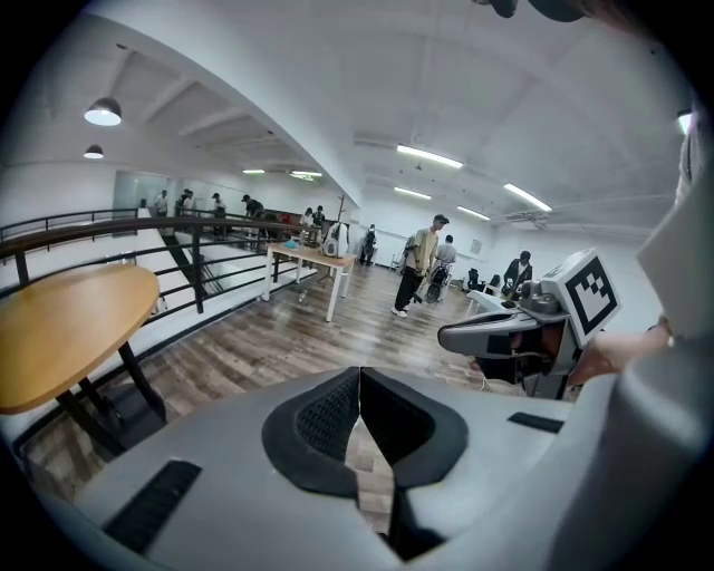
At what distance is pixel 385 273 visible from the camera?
5.81 metres

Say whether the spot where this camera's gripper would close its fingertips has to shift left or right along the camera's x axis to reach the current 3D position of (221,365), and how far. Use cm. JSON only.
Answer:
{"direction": "left", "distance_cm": 103.9}

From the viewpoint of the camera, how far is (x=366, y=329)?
82.78 inches

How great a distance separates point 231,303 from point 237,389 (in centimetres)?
111.7

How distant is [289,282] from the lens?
2777 millimetres

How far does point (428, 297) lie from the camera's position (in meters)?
3.86

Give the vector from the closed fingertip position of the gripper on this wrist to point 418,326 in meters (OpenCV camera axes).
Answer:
(0.931, 0.586, 2.432)

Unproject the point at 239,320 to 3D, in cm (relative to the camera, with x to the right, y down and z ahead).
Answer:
(-126.0, 36.9, 154.8)

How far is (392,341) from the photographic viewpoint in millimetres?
1972

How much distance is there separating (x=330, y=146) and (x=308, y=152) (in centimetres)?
94.9

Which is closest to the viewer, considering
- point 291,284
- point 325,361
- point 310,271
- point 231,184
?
point 325,361

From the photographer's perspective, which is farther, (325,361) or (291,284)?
(291,284)

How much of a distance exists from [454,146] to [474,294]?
126.22 inches

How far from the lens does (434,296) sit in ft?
12.57

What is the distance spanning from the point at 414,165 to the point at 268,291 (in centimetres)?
487.0

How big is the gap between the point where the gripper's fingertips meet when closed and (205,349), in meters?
1.64

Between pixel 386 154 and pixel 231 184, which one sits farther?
pixel 231 184

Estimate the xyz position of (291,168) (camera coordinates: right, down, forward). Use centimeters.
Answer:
(-230.4, -400.2, 489.6)

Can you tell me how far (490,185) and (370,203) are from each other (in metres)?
4.01

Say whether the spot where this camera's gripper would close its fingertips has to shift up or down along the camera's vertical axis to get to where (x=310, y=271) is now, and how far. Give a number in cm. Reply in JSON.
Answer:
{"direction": "up", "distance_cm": 37.2}

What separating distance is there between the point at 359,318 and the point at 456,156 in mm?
4243

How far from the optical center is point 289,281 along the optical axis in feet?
9.15

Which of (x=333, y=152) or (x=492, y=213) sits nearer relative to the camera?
(x=333, y=152)

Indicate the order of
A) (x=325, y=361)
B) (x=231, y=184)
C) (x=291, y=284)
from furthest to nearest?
1. (x=231, y=184)
2. (x=291, y=284)
3. (x=325, y=361)

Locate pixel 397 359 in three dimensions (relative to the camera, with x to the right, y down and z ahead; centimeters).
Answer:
(40.5, 77.9, 167.3)

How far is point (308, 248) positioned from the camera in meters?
2.26

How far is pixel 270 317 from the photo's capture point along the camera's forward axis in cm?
178.7
